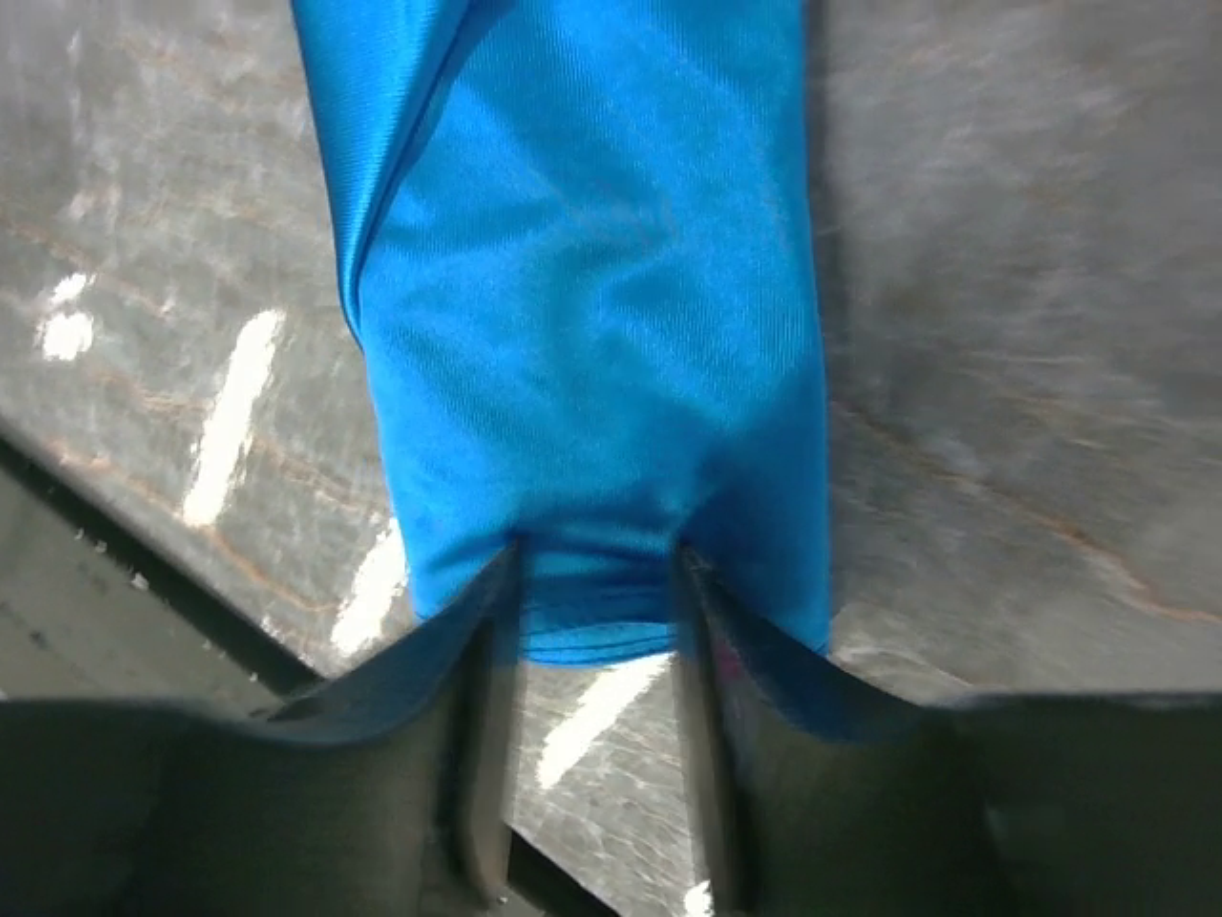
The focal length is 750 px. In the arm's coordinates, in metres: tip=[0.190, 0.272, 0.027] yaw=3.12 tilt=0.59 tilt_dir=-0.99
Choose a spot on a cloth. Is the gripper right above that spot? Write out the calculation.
Cloth: at (594, 287)
Spot straight below the gripper: (597, 564)
Gap right in the image ≈ 0.000 m
Gap up in the image ≈ 0.055 m
Image right, in the arm's axes = (cos(yaw), sin(yaw)) = (cos(3.12), sin(3.12)) = (-1.000, 0.022)
Image up, in the arm's axes = (-sin(yaw), cos(yaw)) = (-0.022, -1.000)
Move = gap right × image right + gap up × image up = 0.000 × (-1.000, 0.022) + 0.055 × (-0.022, -1.000) = (-0.001, -0.055) m
New position = tip + move = (0.190, 0.272) + (-0.001, -0.055) = (0.189, 0.217) m
Distance to move = √((-0.001)² + (-0.055)²) = 0.055 m
Lined up (within 0.02 m)? 0.055 ≥ 0.02, so no
